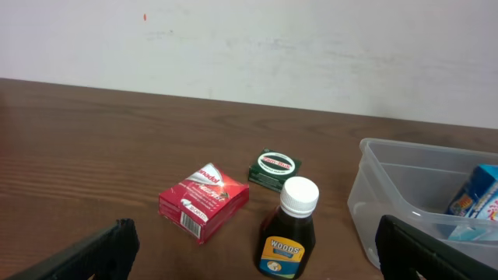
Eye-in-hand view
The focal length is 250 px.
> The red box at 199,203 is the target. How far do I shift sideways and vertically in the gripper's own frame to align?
Move the gripper 57 mm left and 114 mm down.
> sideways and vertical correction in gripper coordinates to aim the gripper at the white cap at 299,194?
Go 40 mm right and 56 mm down.
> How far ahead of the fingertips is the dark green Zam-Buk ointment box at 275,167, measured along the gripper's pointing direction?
Something like 244 mm.
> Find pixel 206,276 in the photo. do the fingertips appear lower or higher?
In the photo, the fingertips appear higher than pixel 206,276.
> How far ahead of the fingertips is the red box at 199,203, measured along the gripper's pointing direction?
Something like 150 mm.
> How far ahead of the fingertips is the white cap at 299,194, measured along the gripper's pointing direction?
Something like 93 mm.
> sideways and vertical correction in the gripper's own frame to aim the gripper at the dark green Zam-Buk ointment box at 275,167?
Move 36 mm right and 126 mm down.
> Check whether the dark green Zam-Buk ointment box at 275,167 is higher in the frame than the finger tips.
Yes.
